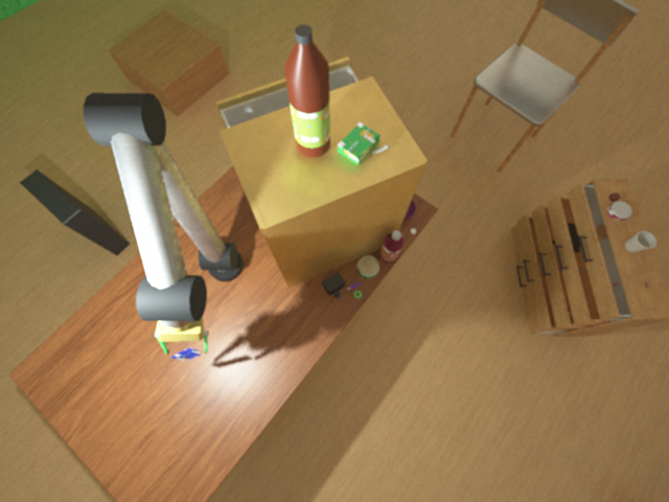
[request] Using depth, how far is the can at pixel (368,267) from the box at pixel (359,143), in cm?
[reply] 55.6 centimeters
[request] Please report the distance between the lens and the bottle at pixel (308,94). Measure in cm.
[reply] 70.2 centimeters
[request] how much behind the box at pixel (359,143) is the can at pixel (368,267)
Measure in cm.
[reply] 44.5 centimeters
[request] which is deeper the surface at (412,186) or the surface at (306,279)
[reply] the surface at (306,279)
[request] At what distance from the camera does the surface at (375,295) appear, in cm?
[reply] 198.1 centimeters
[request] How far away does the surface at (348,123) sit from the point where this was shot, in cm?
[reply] 93.4 centimeters
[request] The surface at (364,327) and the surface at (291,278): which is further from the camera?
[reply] the surface at (364,327)
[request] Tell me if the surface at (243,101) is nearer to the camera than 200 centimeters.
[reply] yes
